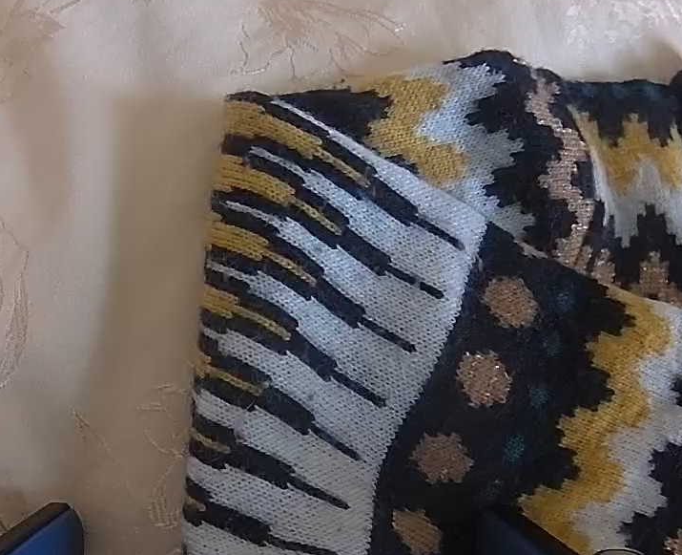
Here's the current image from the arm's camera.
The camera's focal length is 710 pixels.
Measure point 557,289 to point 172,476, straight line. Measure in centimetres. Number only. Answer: 9.1
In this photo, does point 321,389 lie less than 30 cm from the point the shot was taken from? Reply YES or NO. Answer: YES.
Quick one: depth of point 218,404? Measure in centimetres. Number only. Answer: 12.4
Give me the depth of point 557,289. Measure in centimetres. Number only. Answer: 15.4
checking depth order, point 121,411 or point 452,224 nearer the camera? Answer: point 121,411
